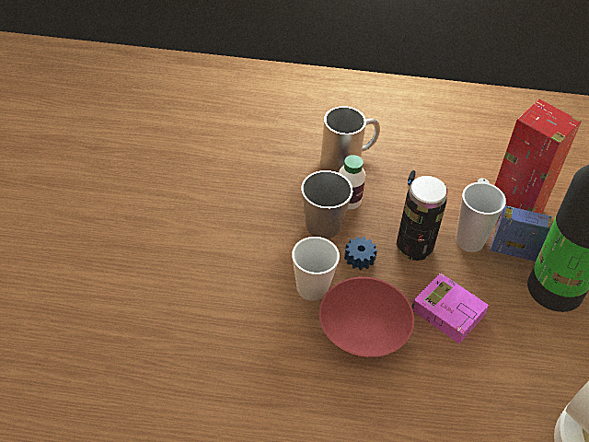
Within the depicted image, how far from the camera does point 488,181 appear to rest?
137.7cm

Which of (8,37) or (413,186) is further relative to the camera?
(8,37)

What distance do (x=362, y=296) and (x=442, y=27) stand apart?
0.66 m

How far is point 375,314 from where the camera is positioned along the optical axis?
3.892ft

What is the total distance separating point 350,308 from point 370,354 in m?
0.09

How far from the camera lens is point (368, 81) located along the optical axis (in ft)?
5.08

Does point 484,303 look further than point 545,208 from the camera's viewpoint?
No

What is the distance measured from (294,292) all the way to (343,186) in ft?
0.62

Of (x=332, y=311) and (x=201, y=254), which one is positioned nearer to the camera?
(x=332, y=311)

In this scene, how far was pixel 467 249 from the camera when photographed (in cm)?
127.3

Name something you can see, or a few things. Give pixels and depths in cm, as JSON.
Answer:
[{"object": "bowl", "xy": [366, 317], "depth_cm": 118.2}, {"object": "gear", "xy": [360, 252], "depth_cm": 123.8}]

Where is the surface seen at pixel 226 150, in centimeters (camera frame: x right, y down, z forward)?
(-12.1, -12.6, 140.8)

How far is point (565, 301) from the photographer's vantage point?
118.6cm

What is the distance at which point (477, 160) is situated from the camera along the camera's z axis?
4.643ft

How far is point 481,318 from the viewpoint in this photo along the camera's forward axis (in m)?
1.19

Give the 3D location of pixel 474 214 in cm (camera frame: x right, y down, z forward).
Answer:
(27.5, -1.1, 119.9)

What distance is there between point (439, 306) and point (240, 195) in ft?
1.28

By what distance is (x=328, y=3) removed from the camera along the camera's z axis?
1568 millimetres
